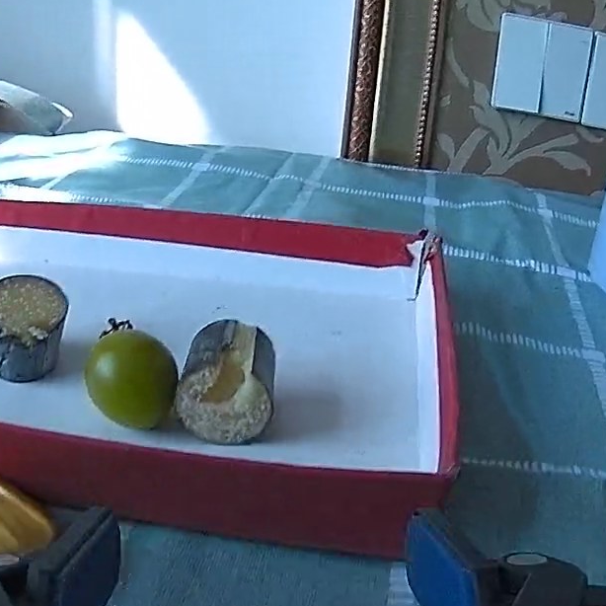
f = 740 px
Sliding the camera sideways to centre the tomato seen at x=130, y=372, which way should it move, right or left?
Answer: Left.
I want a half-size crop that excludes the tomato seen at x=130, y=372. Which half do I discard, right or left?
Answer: Left.
